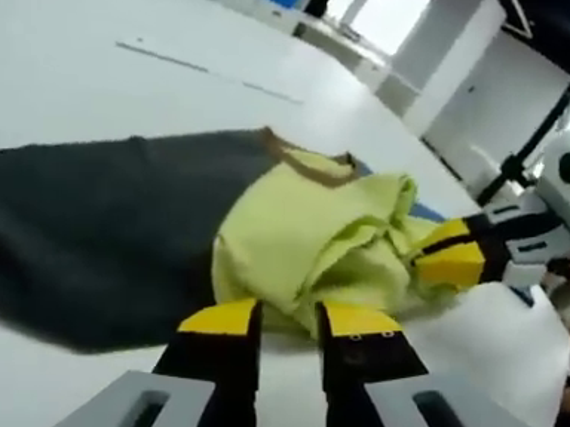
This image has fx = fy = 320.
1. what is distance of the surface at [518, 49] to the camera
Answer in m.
That's 3.289 metres.
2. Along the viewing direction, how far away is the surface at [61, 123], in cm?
It's 17.8 centimetres away.
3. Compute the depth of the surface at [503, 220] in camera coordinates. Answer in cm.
20.0 centimetres from the camera.
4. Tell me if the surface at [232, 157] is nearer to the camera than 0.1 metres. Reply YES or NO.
NO
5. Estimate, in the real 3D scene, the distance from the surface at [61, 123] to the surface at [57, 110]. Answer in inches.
I get 0.7 inches.
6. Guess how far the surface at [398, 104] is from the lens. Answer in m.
The depth is 3.744 metres.
